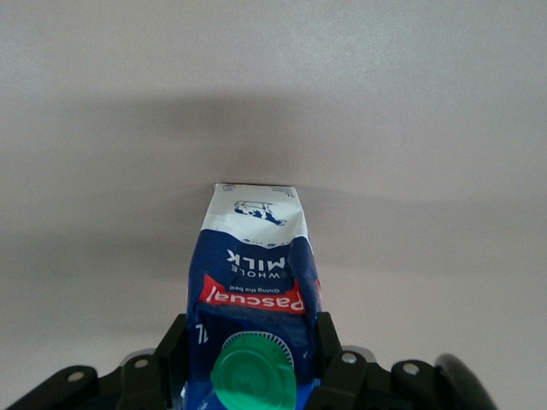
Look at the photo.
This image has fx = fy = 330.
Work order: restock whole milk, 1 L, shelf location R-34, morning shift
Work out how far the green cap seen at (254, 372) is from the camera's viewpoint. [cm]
13.2 centimeters
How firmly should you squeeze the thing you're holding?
Gently, so it doesn't crush.
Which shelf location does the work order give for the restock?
Shelf location R-34
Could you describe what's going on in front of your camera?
A blue and white milk carton is between the black fingers of my gripper, and its lettering appears upside down. It has a red band across it and a green cap. Behind it is a plain, pale surface with soft shadows and nothing else on it.
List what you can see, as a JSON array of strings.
["milk carton", "black gripper fingers", "pale plain surface"]
